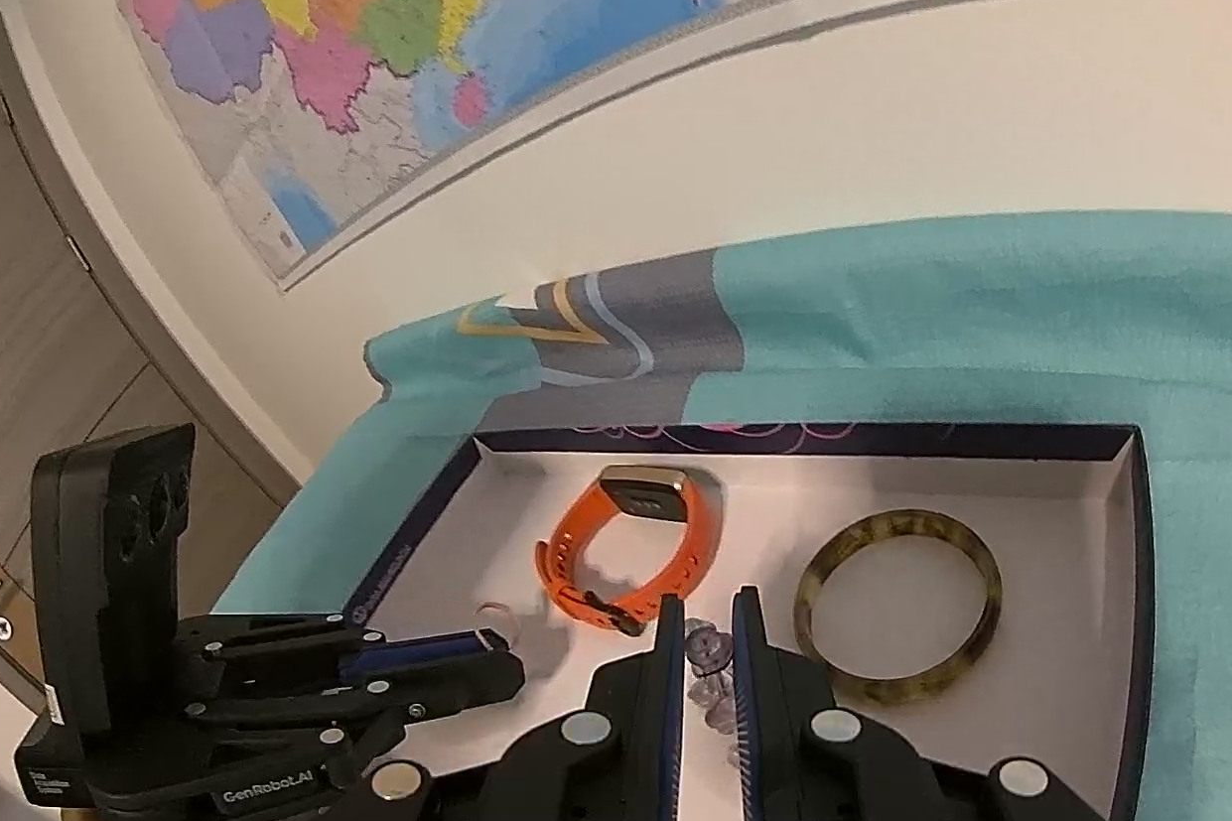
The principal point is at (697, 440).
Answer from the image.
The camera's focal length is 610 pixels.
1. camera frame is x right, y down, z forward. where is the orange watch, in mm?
(-30, 11, 235)
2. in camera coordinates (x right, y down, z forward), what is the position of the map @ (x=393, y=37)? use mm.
(-189, -259, 268)
